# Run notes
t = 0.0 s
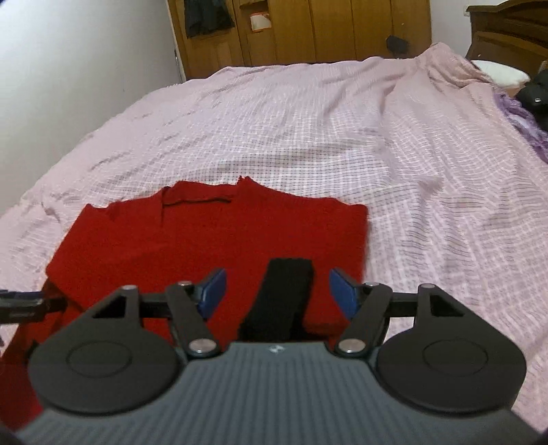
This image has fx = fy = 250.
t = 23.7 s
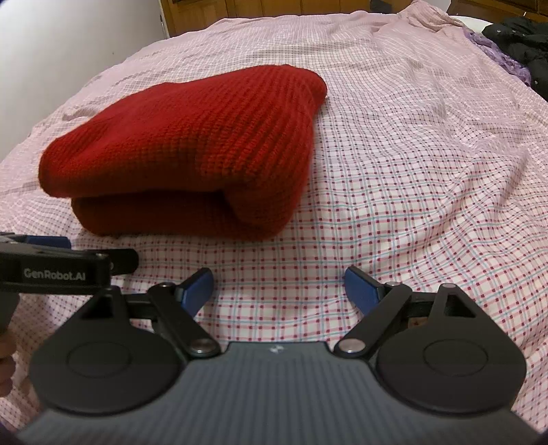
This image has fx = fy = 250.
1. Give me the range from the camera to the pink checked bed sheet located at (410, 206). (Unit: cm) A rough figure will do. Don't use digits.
Fourteen centimetres.
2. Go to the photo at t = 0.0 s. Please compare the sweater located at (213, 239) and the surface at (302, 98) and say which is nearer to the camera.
The sweater located at (213, 239).
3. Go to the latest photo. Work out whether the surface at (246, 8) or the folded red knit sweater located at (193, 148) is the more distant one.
The surface at (246, 8).
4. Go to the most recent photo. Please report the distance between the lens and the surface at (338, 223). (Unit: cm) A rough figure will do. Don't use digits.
Fourteen centimetres.
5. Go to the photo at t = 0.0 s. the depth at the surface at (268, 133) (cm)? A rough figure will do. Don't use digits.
Forty-eight centimetres.
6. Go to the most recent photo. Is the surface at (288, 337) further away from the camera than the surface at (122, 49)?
No.
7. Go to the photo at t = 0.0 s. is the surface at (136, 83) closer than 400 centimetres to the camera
Yes.
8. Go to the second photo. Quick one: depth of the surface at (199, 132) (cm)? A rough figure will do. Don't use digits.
Ten centimetres.
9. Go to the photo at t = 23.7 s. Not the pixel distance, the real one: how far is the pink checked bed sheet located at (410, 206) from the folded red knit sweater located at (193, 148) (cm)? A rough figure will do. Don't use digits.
Thirteen centimetres.
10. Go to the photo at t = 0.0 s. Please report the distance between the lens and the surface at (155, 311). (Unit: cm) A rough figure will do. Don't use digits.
Eight centimetres.
